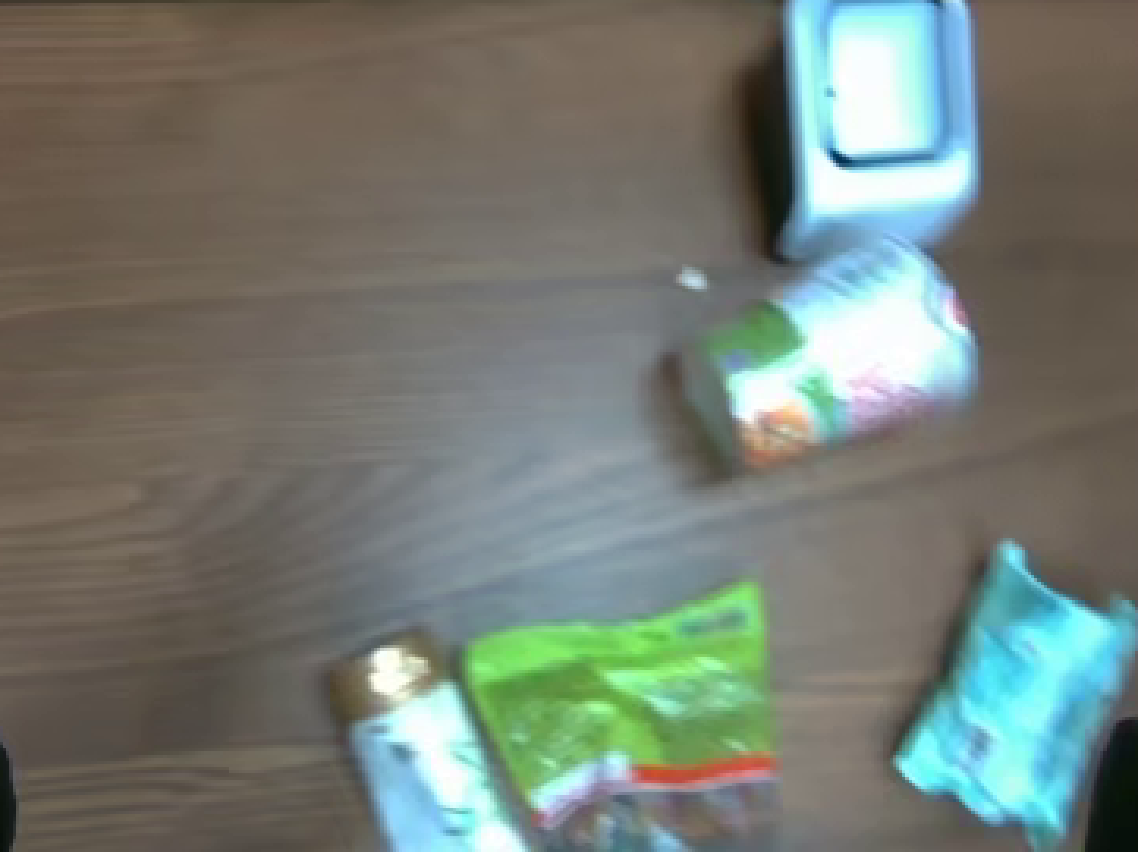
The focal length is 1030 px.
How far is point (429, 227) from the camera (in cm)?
52.4
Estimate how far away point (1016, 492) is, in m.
0.53
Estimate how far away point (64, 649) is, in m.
0.45
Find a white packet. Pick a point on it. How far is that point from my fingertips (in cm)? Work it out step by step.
Where the fingertips would meet: pixel (525, 777), depth ≈ 9.5 cm
White packet: pixel (994, 752), depth ≈ 46.7 cm
Forward = object depth - fingertip depth = 46.7 - 9.5 = 37.2 cm
Right of the fingertips ≈ 21.2 cm
Down from the fingertips ≈ 12.1 cm
Distance = sqrt(forward^2 + right^2 + down^2) = sqrt(37.2^2 + 21.2^2 + 12.1^2) = 44.5 cm
